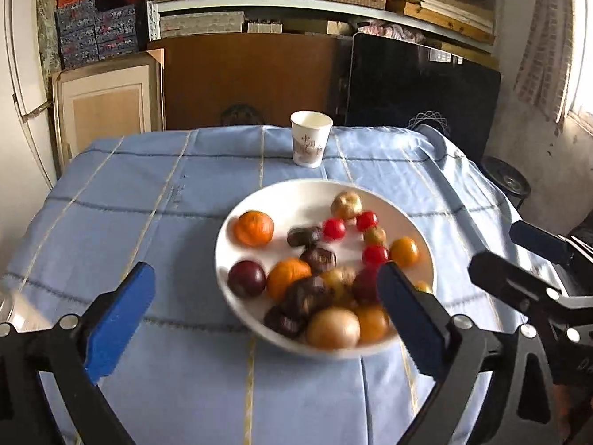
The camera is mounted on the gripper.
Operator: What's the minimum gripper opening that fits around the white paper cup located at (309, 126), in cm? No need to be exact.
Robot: 6 cm
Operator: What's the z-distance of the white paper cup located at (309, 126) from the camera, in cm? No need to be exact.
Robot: 46 cm
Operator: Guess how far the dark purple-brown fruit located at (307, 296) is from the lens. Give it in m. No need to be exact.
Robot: 0.22 m
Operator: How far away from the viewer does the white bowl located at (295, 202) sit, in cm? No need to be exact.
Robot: 38 cm
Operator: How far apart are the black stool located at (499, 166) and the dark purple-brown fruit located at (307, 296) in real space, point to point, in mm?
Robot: 1583 mm
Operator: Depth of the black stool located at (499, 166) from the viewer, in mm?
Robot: 1114 mm
